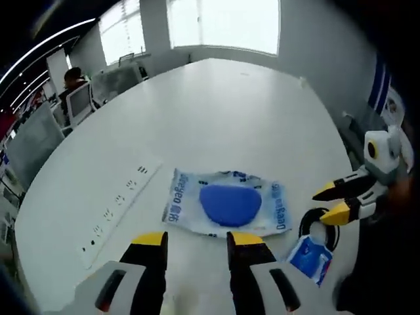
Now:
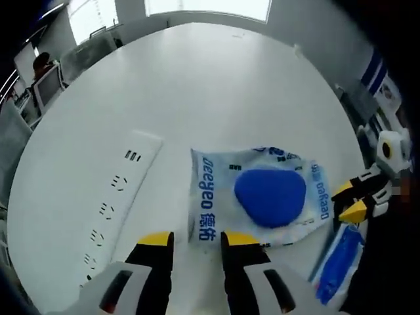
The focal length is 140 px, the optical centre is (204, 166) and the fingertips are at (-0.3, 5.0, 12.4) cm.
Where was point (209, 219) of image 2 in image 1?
[177, 217]
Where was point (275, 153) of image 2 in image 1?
[238, 176]
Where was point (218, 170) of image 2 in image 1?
[191, 184]
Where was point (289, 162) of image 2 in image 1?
[250, 182]
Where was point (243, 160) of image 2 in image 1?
[210, 179]
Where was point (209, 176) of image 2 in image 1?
[182, 184]
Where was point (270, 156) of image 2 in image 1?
[233, 177]
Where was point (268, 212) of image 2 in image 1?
[221, 214]
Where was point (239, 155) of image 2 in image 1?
[208, 176]
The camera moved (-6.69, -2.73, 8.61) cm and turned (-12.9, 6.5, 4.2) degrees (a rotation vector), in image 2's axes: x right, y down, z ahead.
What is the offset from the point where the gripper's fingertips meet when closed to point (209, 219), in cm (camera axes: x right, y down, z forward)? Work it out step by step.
Match in image 1: (177, 217)
Lens distortion: small
Without the rotation = (177, 217) rotated by (12.9, -6.5, -4.2) degrees = (165, 187)
Shift in x = 165 − 209 = -44 px
Pixels from centre = 165 − 204 = -39 px
Depth = (focal length × move right − pixels from centre × move ahead) ÷ shift = (140 × (-6.69) − (-39) × 8.61) ÷ (-44) = (-936.6 − (-335.79)) ÷ (-44) = -600.81 ÷ (-44) = 13.7 cm
Right of the camera ≈ 0.6 cm
Down from the camera ≈ 5.5 cm
From the fingertips = (right, down, depth) − fingertips = (0.6, 5.5, 13.7) − (-0.3, 5.0, 12.4) = (0.9, 0.5, 1.3) cm
Between the fingers? maybe
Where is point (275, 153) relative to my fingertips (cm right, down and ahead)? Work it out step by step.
Match in image 1: (238, 176)
Lens distortion: too large to triangulate
Depth ≈ 17.3 cm
Right of the camera ≈ 9.8 cm
Down from the camera ≈ -1.8 cm
From the fingertips = (right, down, depth) − fingertips = (9.8, -1.8, 17.3) − (-0.3, 5.0, 12.4) = (10.1, -6.8, 4.9) cm
Between the fingers? no
